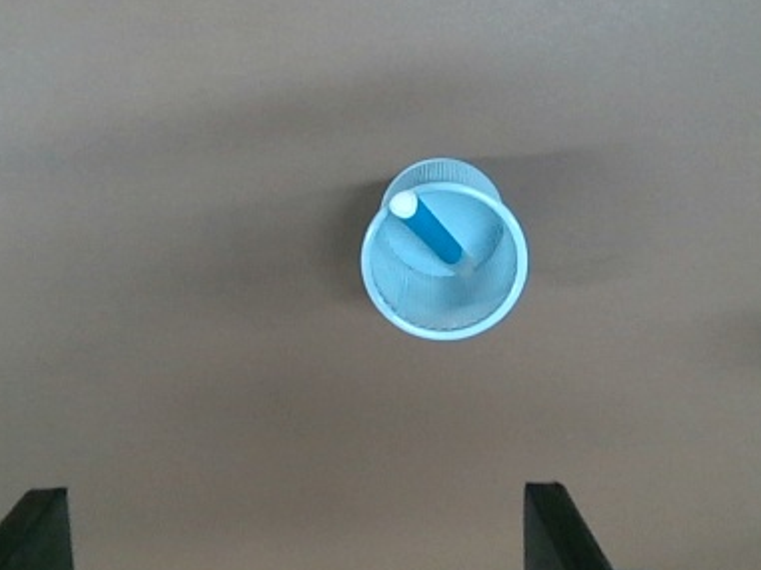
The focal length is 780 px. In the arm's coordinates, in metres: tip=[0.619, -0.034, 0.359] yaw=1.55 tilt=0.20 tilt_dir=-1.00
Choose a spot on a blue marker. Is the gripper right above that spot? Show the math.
Blue marker: pixel (408, 207)
Where the gripper would land: (406, 214)
Error right in the image ≈ 0.003 m
Error up in the image ≈ 0.011 m
Image right, in the arm's axes = (cos(yaw), sin(yaw)) = (cos(1.55), sin(1.55)) = (0.021, 1.000)
Image up, in the arm's axes = (-sin(yaw), cos(yaw)) = (-1.000, 0.021)
Move = error right · image right + error up · image up = 0.003 · (0.021, 1.000) + 0.011 · (-1.000, 0.021) = (-0.011, 0.003) m
New position = tip + move = (0.619, -0.034) + (-0.011, 0.003) = (0.608, -0.031) m
Length of the move = √((-0.011)² + 0.003²) = 0.011 m
Lined up (within 0.02 m)? 0.011 < 0.02, so yes
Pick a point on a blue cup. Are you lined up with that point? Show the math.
Blue cup: pixel (434, 297)
Where the gripper would land: (406, 214)
Error right in the image ≈ 0.013 m
Error up in the image ≈ -0.062 m
Image right, in the arm's axes = (cos(yaw), sin(yaw)) = (cos(1.55), sin(1.55)) = (0.021, 1.000)
Image up, in the arm's axes = (-sin(yaw), cos(yaw)) = (-1.000, 0.021)
Move = error right · image right + error up · image up = 0.013 · (0.021, 1.000) + (-0.062) · (-1.000, 0.021) = (0.062, 0.012) m
New position = tip + move = (0.619, -0.034) + (0.062, 0.012) = (0.681, -0.022) m
Length of the move = √(0.062² + 0.012²) = 0.063 m
Lined up (within 0.02 m)? 0.063 ≥ 0.02, so no
